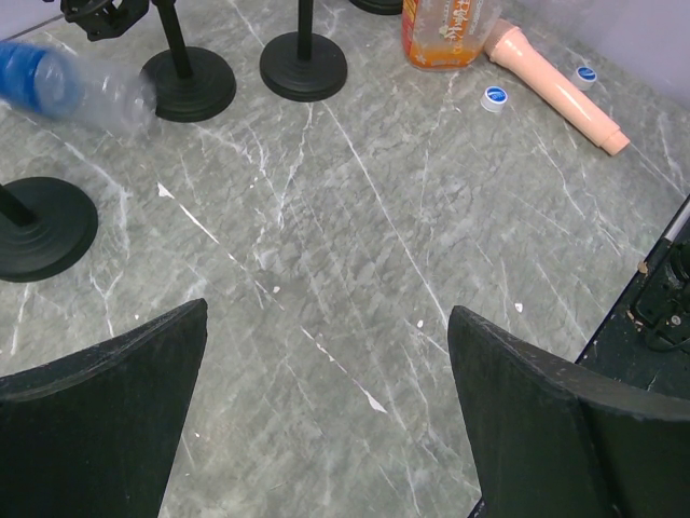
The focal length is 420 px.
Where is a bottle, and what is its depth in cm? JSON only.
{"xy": [58, 85], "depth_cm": 40.1}
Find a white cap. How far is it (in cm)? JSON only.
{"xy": [494, 97], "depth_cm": 53.2}
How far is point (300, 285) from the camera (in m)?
0.412
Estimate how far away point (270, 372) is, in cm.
37.4
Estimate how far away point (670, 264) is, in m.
0.459
